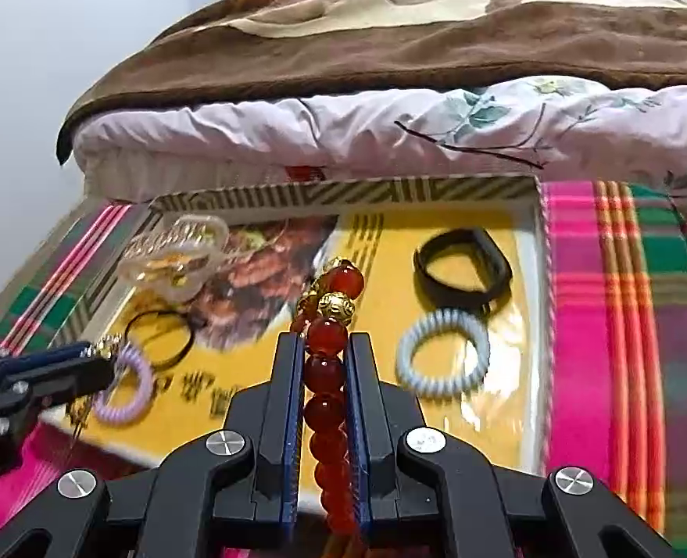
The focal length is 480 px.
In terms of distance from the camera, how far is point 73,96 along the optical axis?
4.509 ft

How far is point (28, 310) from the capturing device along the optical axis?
406 mm

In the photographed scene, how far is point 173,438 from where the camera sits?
0.885 ft

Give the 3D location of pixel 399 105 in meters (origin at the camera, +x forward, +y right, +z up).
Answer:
(0.589, 0.074, 0.222)

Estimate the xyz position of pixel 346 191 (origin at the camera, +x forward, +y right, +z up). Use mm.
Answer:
(357, 3, 66)

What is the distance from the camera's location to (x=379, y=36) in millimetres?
773

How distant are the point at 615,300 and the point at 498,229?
99 mm

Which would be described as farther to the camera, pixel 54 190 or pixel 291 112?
pixel 54 190

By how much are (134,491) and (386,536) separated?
43 millimetres

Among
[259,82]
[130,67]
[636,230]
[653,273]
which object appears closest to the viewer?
[653,273]

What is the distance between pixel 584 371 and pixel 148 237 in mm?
313

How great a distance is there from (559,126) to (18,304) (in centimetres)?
62.6

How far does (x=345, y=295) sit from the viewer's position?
142 millimetres

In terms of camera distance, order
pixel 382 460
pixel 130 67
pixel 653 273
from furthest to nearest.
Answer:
pixel 130 67 → pixel 653 273 → pixel 382 460

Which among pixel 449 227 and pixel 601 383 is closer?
pixel 601 383

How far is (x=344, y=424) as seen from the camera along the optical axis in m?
0.117

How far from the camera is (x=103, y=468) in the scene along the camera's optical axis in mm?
266

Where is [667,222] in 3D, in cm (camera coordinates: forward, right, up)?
(28.5, 23.2, 3.4)

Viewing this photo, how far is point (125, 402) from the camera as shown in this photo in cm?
29.5

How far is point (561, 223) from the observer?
1.032 feet

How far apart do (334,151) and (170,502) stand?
1.963ft

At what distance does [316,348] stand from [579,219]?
0.266 metres

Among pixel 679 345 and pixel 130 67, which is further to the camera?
pixel 130 67
